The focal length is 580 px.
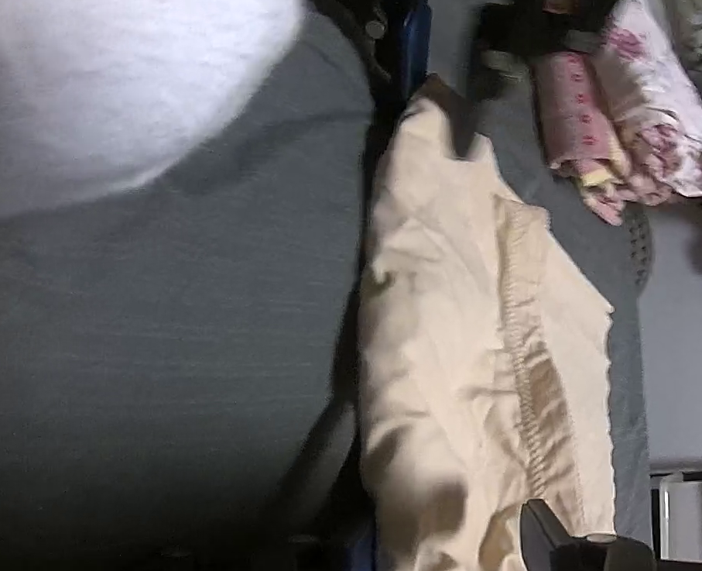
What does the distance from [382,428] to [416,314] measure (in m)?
0.03

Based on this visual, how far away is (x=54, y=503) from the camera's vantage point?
83 mm

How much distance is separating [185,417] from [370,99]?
4.81 inches

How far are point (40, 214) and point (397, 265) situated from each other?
95 mm

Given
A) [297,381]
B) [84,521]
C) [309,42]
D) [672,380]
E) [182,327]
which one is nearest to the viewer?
[84,521]

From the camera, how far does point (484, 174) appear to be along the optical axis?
0.21 m

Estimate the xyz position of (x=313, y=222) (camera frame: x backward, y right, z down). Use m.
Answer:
(-0.153, -0.010, -0.017)

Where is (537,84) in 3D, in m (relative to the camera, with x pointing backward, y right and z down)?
(-0.350, 0.116, -0.136)

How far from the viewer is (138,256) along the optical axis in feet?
0.36

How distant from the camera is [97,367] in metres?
0.10

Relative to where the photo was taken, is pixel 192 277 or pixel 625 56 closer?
pixel 192 277

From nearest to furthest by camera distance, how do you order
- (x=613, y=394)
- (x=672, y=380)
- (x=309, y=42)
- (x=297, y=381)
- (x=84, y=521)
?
(x=84, y=521), (x=297, y=381), (x=309, y=42), (x=613, y=394), (x=672, y=380)

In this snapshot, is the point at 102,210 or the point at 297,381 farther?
the point at 297,381

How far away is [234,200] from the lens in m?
0.13

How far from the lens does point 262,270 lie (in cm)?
13.5

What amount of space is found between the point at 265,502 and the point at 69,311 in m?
0.06

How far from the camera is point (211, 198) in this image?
0.13 m

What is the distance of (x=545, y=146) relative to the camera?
1.139ft

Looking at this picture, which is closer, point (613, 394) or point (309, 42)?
point (309, 42)

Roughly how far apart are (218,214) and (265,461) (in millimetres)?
55

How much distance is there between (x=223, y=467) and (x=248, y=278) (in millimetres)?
42

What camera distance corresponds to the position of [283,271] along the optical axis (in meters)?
0.14

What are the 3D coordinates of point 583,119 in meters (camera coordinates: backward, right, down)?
(-0.324, 0.137, -0.106)
